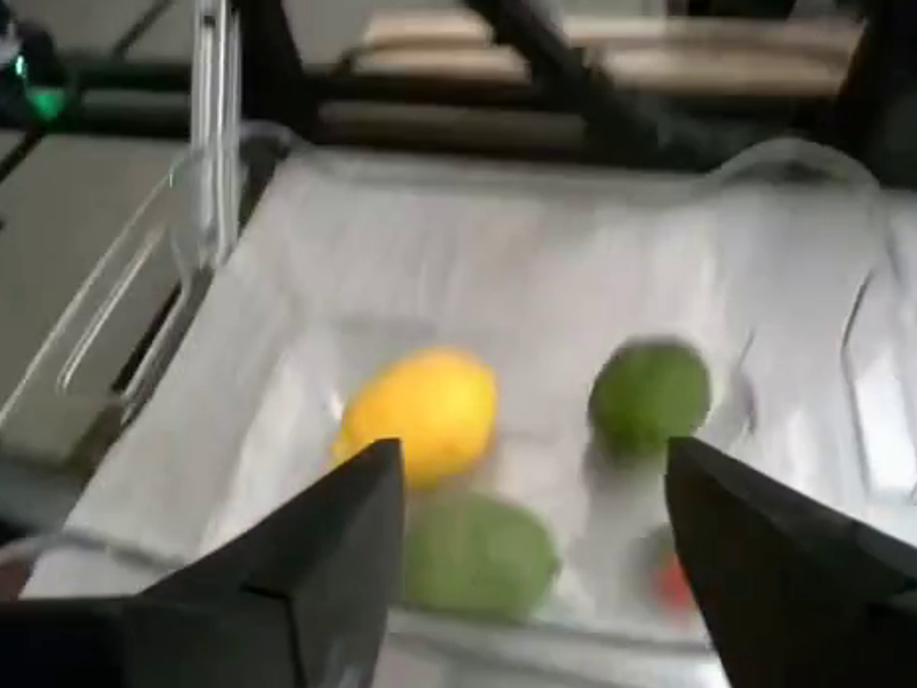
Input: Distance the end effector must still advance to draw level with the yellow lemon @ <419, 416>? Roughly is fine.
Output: 5 inches forward.
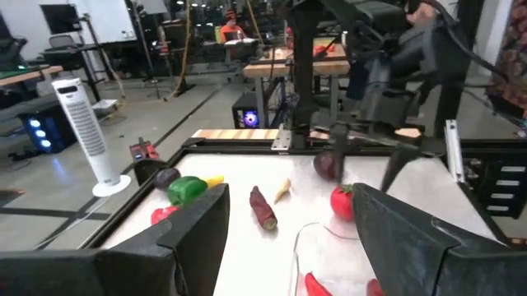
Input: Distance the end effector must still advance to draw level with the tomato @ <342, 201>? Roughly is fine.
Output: 14 inches forward.
